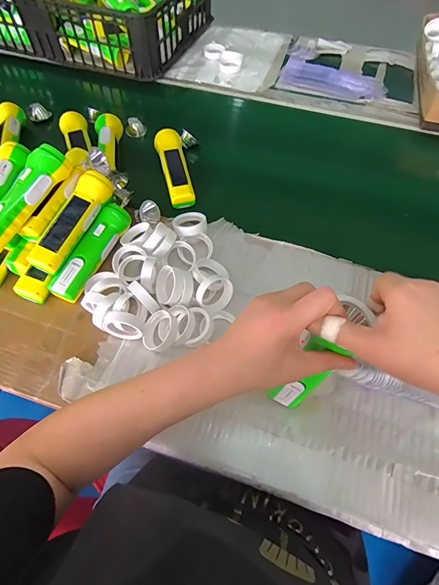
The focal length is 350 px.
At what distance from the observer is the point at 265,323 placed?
11.73 inches

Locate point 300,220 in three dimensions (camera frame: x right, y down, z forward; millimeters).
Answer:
(204, -179, 873)

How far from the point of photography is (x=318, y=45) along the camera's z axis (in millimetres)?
796

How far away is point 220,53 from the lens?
0.773m

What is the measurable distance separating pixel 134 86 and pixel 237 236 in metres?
0.493

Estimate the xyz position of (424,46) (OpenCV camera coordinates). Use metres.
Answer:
(0.410, -0.493, 0.700)

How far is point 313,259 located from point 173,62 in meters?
0.576

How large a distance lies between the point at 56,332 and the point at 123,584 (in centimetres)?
34.4

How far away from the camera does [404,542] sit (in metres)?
0.369

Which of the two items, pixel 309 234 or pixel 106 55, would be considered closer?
pixel 106 55

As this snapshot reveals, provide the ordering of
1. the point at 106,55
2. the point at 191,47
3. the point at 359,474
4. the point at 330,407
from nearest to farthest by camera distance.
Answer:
the point at 359,474 < the point at 330,407 < the point at 106,55 < the point at 191,47

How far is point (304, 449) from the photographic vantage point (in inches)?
16.03

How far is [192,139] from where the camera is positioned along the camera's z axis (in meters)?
0.661

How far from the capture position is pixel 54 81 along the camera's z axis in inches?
32.95

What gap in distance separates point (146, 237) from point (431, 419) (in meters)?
0.446

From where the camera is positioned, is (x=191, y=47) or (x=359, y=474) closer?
(x=359, y=474)

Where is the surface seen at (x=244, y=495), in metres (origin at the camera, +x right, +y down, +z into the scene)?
(0.031, 0.251, 0.431)

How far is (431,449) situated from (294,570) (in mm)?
231

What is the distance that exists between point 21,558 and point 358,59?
0.989m

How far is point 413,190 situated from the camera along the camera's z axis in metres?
0.764

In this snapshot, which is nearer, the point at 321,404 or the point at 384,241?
the point at 321,404

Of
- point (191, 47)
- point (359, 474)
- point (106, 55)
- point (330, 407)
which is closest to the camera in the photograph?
point (359, 474)

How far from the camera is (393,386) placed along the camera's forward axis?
0.447 metres
